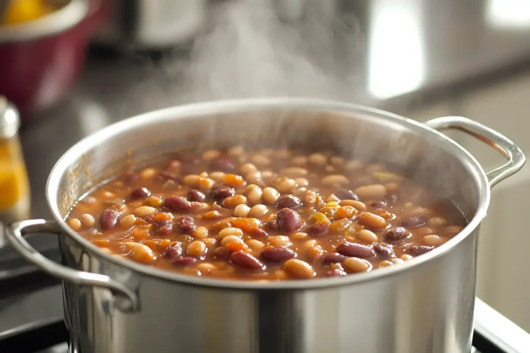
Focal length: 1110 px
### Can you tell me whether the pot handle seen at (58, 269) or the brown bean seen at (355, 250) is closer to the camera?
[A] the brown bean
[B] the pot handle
[B] the pot handle

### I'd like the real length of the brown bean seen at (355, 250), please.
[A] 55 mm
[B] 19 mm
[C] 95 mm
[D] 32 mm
[B] 19 mm

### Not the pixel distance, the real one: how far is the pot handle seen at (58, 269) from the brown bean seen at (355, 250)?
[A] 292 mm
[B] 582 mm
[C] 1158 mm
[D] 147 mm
[D] 147 mm

